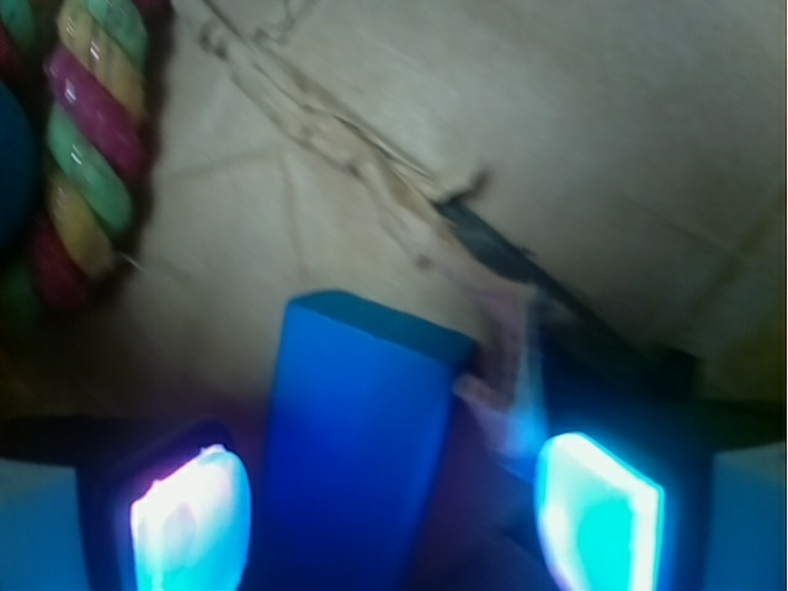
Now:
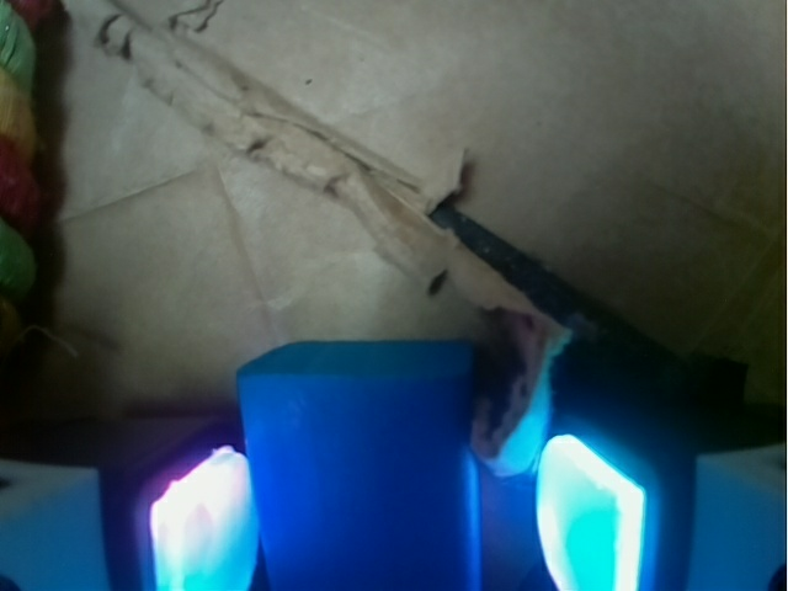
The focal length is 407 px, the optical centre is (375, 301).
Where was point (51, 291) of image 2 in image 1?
[138, 231]
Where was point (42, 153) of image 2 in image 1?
[146, 122]
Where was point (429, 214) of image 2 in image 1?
[436, 204]
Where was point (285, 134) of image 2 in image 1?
[335, 129]
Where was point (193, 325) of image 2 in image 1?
[247, 270]
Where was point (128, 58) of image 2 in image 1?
[222, 57]
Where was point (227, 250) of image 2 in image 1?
[280, 214]
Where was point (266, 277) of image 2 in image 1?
[307, 238]
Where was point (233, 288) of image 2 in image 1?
[280, 244]
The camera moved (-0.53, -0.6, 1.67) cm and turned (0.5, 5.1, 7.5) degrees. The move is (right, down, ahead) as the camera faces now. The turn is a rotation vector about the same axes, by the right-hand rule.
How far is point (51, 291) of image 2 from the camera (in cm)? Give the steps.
Same point in image 1: (138, 231)
Lens distortion: too large to triangulate
Estimated depth ~ 7.1 cm
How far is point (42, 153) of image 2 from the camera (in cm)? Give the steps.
Same point in image 1: (146, 122)
Lens distortion: too large to triangulate
Estimated depth ~ 6.6 cm
